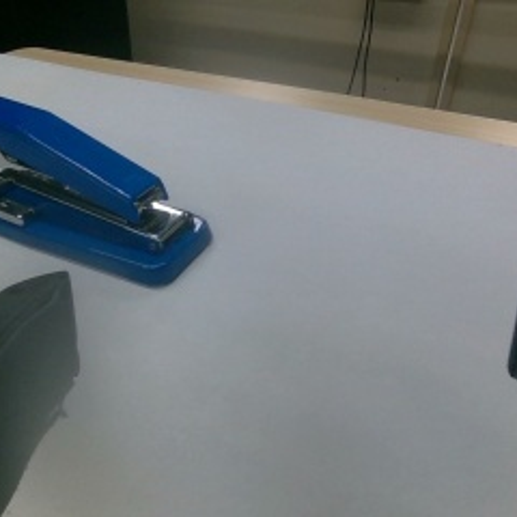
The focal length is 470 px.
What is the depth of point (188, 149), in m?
0.325
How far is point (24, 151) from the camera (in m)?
0.227
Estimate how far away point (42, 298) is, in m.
0.080
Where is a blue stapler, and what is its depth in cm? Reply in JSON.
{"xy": [70, 199], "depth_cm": 23.4}
